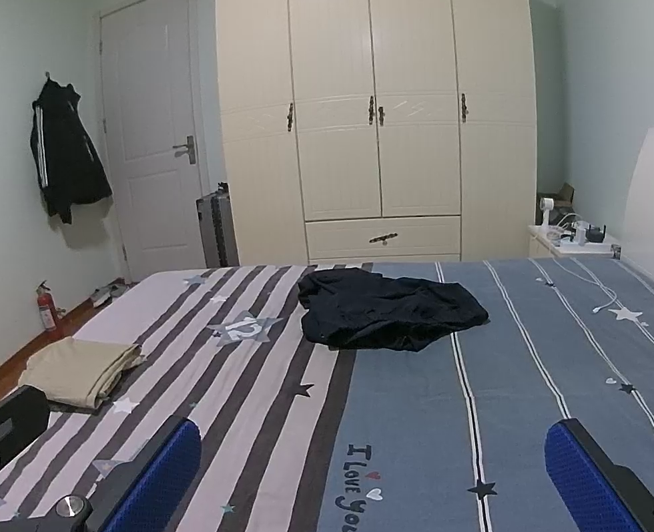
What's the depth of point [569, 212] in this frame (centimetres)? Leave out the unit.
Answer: 196.3
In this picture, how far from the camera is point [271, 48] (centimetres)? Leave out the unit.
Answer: 183.3
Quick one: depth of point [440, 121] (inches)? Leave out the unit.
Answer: 71.7
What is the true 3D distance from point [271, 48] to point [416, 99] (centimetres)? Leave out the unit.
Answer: 76.4
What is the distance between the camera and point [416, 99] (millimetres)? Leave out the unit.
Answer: 1810
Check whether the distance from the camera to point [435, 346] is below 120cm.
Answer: Yes.
